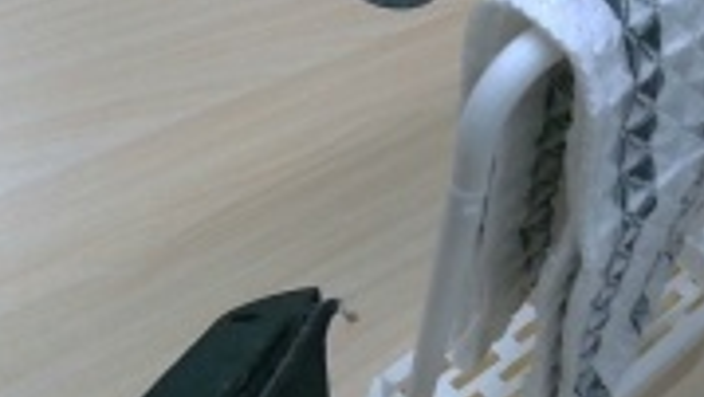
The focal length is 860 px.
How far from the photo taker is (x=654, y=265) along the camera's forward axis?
21.4cm

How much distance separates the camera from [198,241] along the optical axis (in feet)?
1.175

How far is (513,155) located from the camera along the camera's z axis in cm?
15.8

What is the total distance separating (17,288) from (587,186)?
0.821 ft

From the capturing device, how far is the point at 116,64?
42.4 cm

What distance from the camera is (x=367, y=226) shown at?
364 millimetres

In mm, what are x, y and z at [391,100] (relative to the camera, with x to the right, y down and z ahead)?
(20, -46, 415)

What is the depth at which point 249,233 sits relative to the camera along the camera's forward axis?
0.362 meters

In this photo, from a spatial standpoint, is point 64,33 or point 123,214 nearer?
point 123,214

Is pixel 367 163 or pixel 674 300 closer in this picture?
pixel 674 300

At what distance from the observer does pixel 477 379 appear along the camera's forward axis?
304 millimetres

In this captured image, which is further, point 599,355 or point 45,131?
point 45,131

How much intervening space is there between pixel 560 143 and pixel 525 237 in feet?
0.095

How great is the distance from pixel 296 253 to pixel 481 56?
0.687 ft

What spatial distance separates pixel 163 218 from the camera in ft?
1.200

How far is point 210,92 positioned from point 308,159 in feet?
0.192

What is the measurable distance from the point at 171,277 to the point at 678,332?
7.65 inches

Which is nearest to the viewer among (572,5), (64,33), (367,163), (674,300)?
(572,5)

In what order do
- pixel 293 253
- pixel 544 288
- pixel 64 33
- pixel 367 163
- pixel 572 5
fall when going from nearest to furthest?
pixel 572 5 < pixel 544 288 < pixel 293 253 < pixel 367 163 < pixel 64 33

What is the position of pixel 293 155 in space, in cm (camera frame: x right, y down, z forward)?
(-2.3, -1.8, 39.0)

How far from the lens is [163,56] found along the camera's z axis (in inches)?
16.86

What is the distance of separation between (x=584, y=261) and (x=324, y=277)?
18.7 cm

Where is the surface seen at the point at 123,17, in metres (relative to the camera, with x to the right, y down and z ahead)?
(-0.104, -0.084, 0.446)
